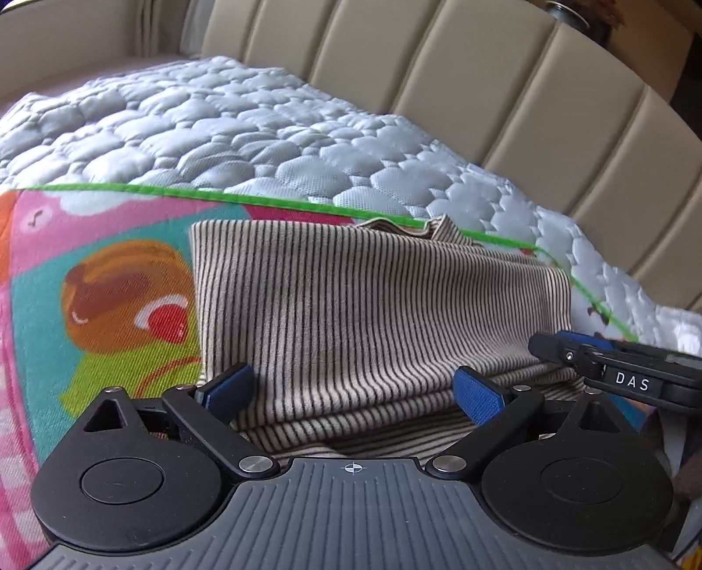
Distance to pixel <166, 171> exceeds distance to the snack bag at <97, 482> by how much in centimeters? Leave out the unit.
Not in view

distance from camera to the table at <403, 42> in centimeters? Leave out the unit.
Not found

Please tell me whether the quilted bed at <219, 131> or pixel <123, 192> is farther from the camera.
quilted bed at <219, 131>

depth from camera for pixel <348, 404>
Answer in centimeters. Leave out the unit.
14.2

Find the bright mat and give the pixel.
<110, 307>

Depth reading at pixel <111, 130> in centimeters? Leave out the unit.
28.0

